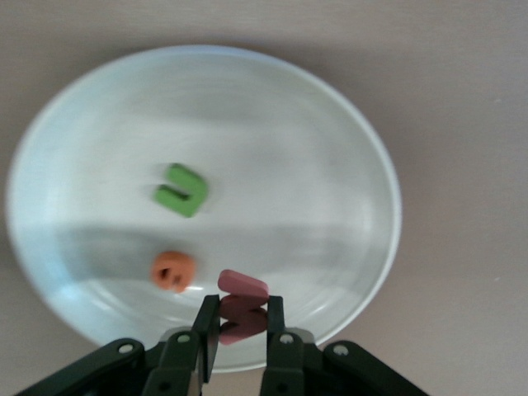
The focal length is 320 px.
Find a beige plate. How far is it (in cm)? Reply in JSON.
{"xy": [330, 132], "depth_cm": 15.9}
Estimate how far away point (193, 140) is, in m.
0.17
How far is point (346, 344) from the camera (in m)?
0.11
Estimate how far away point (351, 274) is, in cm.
19.7
